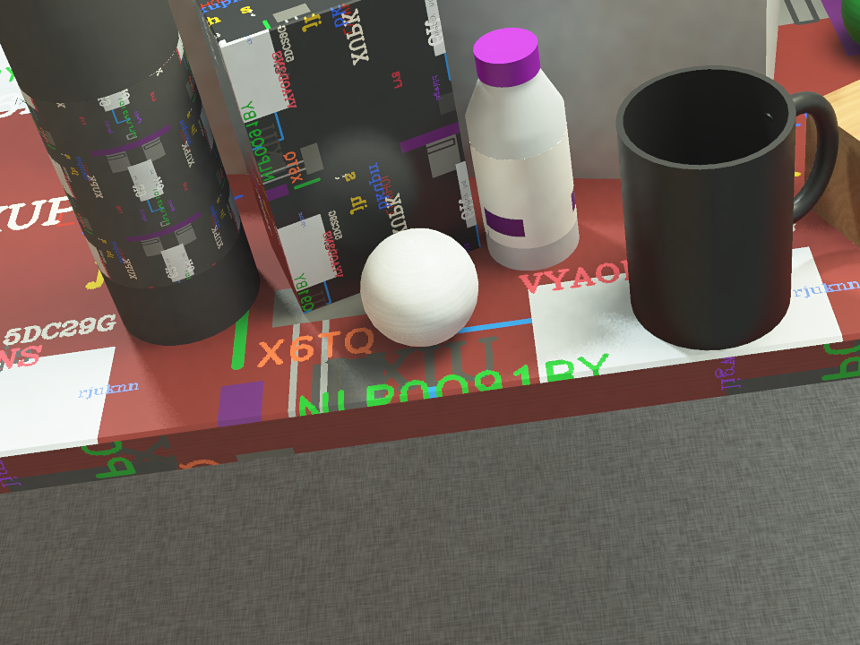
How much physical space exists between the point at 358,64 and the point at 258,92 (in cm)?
4.8

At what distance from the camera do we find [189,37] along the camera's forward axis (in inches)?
28.56

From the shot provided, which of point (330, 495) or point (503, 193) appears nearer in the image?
point (503, 193)

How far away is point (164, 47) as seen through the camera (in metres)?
0.595

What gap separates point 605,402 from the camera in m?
0.640

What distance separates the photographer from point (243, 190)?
776mm

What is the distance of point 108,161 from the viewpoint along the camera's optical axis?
0.608 metres

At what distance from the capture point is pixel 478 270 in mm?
691

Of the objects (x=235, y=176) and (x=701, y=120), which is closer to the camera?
(x=701, y=120)

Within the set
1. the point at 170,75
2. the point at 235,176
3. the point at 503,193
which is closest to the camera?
the point at 170,75

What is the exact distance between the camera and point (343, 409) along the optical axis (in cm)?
63.8

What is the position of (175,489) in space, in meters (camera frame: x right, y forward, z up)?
(-0.333, 1.758, -0.219)

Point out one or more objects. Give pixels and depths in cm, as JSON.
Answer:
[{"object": "bottle", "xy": [520, 154], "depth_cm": 63.5}, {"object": "ball", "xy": [419, 288], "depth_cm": 61.8}]

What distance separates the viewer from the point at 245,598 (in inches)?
63.43

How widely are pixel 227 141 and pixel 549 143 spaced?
0.724 ft

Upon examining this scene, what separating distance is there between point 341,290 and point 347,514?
1027 millimetres

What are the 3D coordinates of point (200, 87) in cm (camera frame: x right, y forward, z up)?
(-12.8, 74.8, 13.1)

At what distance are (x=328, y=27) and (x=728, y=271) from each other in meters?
0.207
